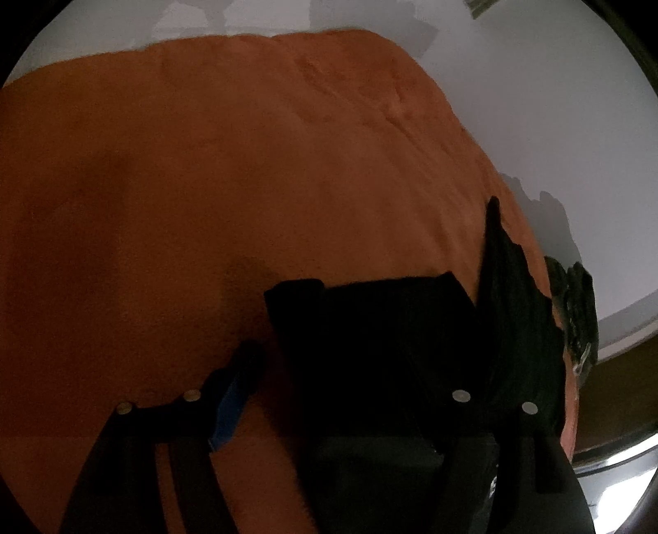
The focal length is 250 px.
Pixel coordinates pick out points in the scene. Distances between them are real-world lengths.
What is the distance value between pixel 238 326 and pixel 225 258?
35mm

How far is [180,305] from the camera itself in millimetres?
101

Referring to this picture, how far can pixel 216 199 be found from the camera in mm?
129

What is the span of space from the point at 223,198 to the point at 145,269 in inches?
2.35

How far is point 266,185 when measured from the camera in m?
0.147

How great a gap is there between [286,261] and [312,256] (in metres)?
0.017

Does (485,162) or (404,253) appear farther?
(485,162)

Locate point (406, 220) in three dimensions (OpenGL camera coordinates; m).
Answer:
(0.069, 0.049, -0.213)

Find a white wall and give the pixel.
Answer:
[555,103]

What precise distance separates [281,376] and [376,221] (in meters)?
0.131

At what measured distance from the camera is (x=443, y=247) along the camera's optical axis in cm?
23.2

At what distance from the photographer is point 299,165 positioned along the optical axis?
0.554 feet

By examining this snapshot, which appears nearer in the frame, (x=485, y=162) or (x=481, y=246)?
(x=481, y=246)

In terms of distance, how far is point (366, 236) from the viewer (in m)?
0.175

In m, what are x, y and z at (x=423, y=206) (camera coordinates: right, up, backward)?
(0.098, 0.071, -0.241)

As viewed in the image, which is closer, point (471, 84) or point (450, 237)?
point (450, 237)

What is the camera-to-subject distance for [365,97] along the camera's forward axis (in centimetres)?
29.7

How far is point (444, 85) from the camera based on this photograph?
2.212 ft
